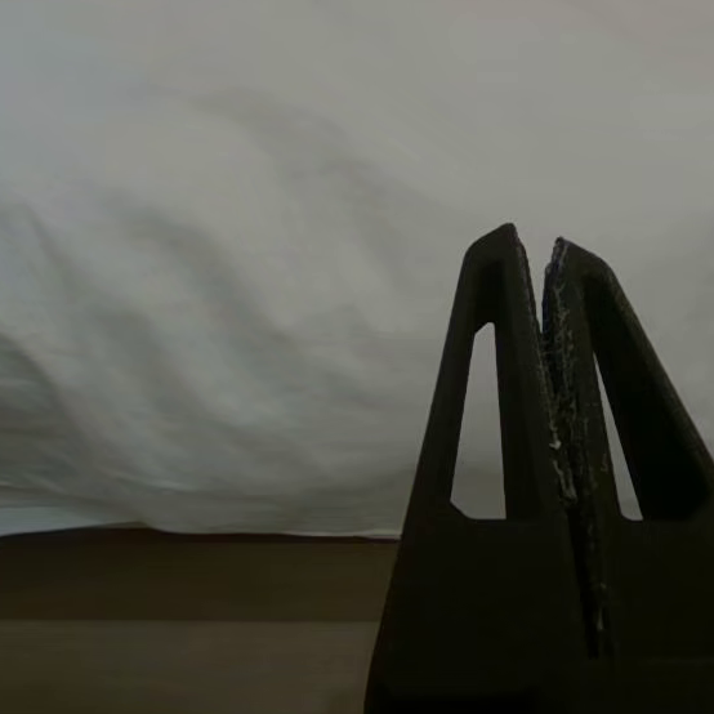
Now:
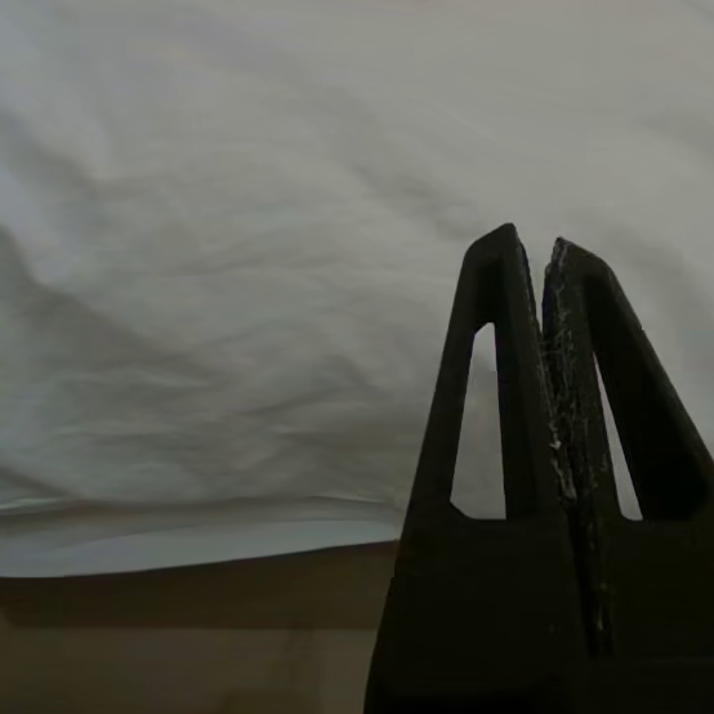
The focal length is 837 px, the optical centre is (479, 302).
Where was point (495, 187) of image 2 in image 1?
[20, 167]
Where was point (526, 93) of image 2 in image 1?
[80, 74]
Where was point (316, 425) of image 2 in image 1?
out of view
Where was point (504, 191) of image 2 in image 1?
[28, 171]
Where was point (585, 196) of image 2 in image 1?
[114, 176]
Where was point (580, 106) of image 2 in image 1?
[134, 86]
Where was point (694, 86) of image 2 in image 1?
[263, 66]
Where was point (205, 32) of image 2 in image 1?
out of view
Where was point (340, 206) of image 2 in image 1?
out of view
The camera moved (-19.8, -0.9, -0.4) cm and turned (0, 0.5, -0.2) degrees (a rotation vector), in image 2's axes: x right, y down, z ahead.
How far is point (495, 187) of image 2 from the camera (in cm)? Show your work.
In image 1: (20, 167)
Lens distortion: small
Corrected for the turn = (20, 167) rotated by (0, -0.5, 0.2) degrees = (11, 165)
Shift in x = 11 − 495 = -484 px
Pixels from centre = 11 − 479 = -468 px
Depth = (focal length × move right − pixels from centre × move ahead) / shift = (837 × (-19.8) − (-468) × (-0.4)) / (-484) = (-16572.6 − 187.2) / (-484) = -16759.8 / (-484) = 34.6 cm
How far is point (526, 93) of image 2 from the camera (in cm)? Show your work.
In image 1: (80, 74)
Lens distortion: small
Corrected for the turn = (80, 74) rotated by (0, -0.5, 0.2) degrees = (72, 72)
Shift in x = 72 − 526 = -454 px
Pixels from centre = 72 − 479 = -407 px
Depth = (focal length × move right − pixels from centre × move ahead) / shift = (837 × (-19.8) − (-407) × (-0.4)) / (-454) = (-16572.6 − 162.8) / (-454) = -16735.4 / (-454) = 36.9 cm
